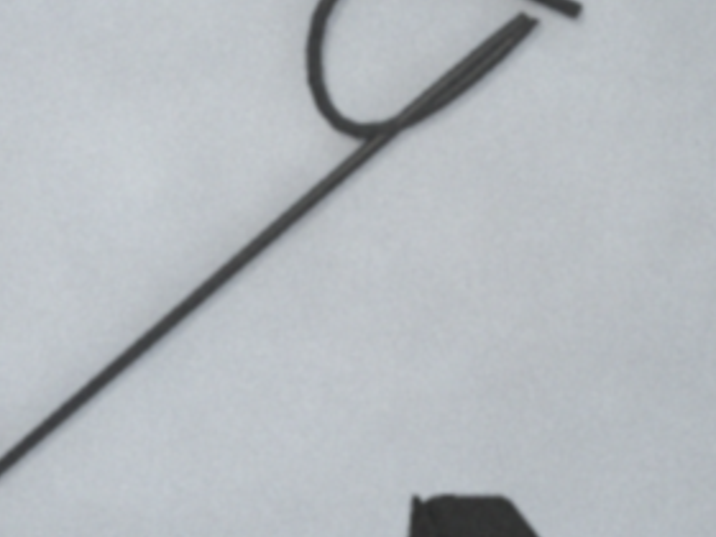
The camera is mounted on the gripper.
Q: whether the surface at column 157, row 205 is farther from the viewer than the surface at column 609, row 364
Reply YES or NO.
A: NO
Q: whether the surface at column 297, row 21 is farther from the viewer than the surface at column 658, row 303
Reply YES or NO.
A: NO
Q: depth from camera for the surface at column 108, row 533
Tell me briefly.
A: 12 inches from the camera.
